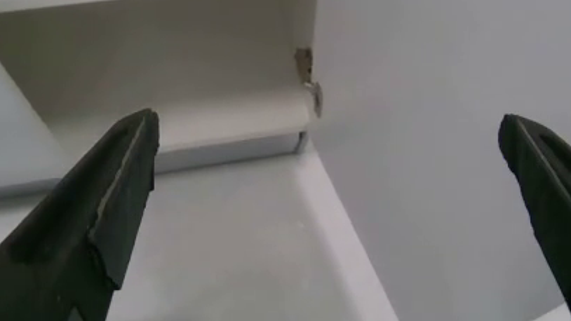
1. Ranking pixel [508, 205] and pixel [417, 163] by distance from the camera, which comes out farther?
Of the pair pixel [508, 205] and pixel [417, 163], the one farther out is pixel [417, 163].
2. Would pixel [153, 65] be farther from the viewpoint than pixel [422, 194]?
Yes
3. distance camera pixel [323, 269]
Pixel [323, 269] lies at roughly 70.6 cm from the camera.
4. Estimate the distance from the camera to pixel [256, 268].
The image puts pixel [256, 268] at a depth of 70.9 cm.
5. What distance separates pixel [208, 115] from the camera?
Along the camera's viewing axis, pixel [208, 115] is 71.6 cm out.
